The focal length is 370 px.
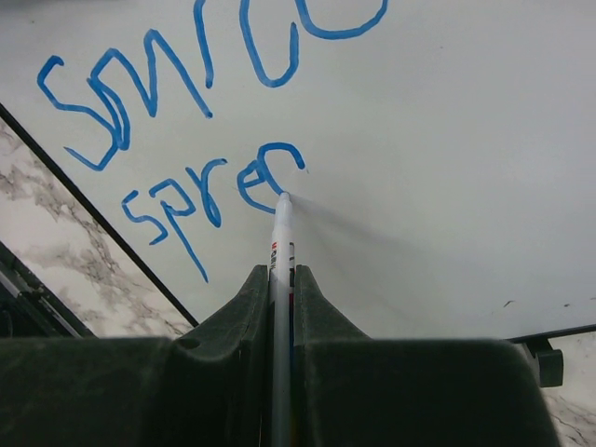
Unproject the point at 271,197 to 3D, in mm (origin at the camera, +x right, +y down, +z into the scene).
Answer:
(-15, -14, 188)

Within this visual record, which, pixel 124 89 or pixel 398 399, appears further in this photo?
pixel 124 89

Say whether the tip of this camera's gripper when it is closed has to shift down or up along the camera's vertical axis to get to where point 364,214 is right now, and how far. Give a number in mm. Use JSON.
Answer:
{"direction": "up", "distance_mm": 25}

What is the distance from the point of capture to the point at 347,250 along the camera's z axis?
20.3 cm

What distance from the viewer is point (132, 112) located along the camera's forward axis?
0.17 meters

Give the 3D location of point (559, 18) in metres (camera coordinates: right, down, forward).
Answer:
(0.092, -0.074, 0.129)

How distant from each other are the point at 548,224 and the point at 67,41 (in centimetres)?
23.6

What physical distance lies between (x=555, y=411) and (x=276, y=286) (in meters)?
0.24

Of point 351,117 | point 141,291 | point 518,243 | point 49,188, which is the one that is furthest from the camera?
point 49,188

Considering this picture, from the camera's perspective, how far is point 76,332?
15.91 inches

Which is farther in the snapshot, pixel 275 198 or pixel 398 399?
pixel 275 198

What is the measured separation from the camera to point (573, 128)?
151 mm

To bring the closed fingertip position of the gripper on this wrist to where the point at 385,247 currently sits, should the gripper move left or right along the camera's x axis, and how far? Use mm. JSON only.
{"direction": "right", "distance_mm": 52}

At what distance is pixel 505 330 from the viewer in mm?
226

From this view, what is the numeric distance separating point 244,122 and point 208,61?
0.03m

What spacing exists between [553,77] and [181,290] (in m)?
0.22

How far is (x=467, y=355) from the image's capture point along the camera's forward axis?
3.4 centimetres

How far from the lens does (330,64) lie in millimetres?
147

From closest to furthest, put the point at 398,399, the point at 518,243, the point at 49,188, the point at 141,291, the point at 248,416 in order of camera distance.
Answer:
the point at 398,399 < the point at 248,416 < the point at 518,243 < the point at 141,291 < the point at 49,188

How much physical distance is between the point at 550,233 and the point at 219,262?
179mm

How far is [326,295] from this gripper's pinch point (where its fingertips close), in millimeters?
83

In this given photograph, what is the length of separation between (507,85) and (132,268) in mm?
360

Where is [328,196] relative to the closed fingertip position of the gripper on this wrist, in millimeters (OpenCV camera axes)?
(20, -34, 35)

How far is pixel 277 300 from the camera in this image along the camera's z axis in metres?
0.10

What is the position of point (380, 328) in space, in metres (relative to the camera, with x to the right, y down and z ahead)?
(0.052, 0.067, 0.237)

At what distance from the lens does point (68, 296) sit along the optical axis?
0.41m

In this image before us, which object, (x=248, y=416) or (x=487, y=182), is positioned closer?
(x=248, y=416)
